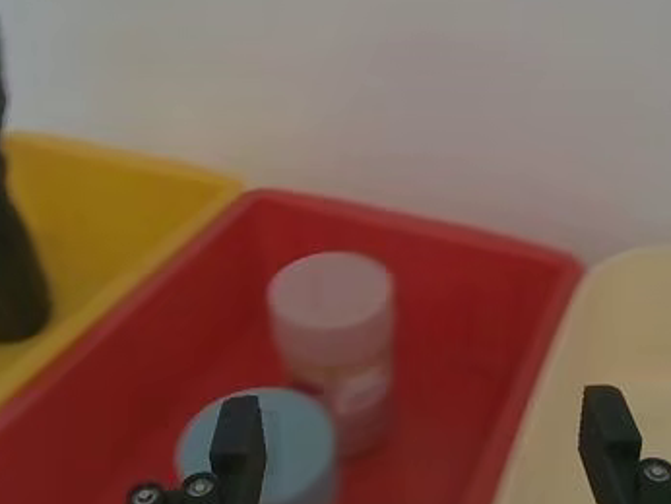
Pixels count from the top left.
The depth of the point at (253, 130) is 49.8 cm.
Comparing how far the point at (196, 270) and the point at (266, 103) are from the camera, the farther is the point at (266, 103).
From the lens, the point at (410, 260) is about 38.9 cm away.
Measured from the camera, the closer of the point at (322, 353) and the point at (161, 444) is the point at (322, 353).
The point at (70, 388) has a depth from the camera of 33.8 cm.
